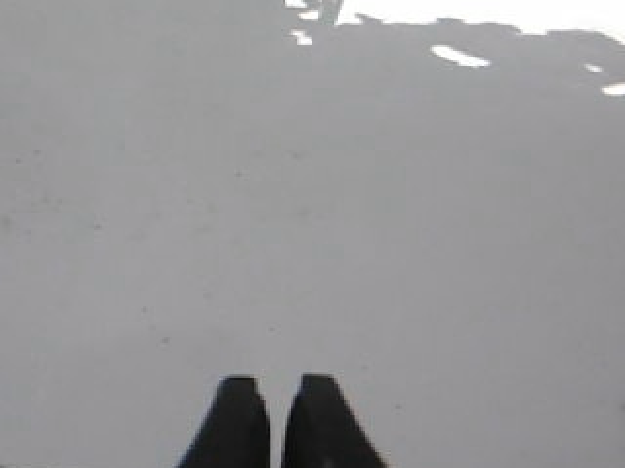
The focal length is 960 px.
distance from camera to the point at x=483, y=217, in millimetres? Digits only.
163
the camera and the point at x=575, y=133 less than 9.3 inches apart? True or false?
true
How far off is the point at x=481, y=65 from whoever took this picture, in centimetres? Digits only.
17
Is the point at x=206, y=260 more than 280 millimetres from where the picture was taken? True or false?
false
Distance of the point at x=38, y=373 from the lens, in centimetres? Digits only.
15
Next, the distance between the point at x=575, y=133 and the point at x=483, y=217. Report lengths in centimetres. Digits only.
2
